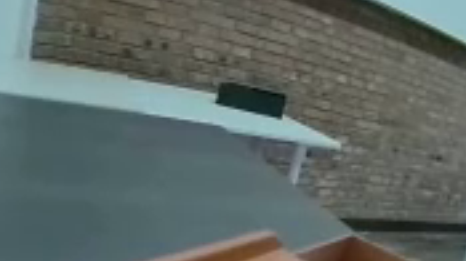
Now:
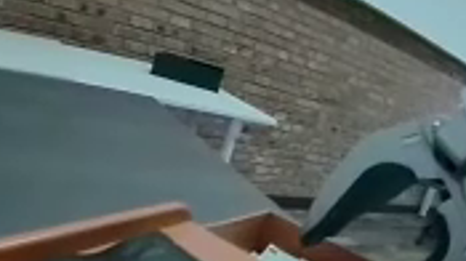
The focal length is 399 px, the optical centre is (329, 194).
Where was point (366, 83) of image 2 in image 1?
[425, 102]
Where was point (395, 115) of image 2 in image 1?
[456, 133]
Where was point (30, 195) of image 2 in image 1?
[116, 225]
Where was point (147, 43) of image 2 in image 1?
[211, 74]
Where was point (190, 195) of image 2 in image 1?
[273, 222]
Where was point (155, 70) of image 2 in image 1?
[220, 100]
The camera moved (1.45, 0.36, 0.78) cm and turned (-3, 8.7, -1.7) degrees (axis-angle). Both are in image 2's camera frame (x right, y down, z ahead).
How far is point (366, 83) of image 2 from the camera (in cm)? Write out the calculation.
Same point in image 1: (425, 102)
Lens distortion: small
Without the rotation = (425, 102) rotated by (3, -8.7, 1.7) degrees = (366, 84)
Shift in y = 84 - 83 = 1 px, too small to triangulate
Depth by eye ≈ 256.7 cm
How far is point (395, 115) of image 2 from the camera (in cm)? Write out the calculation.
Same point in image 1: (456, 133)
Lens distortion: small
Without the rotation = (456, 133) rotated by (3, -8.7, 1.7) degrees = (395, 117)
Shift in y = 117 - 115 = 2 px, too small to triangulate
Depth by eye ≈ 285.6 cm
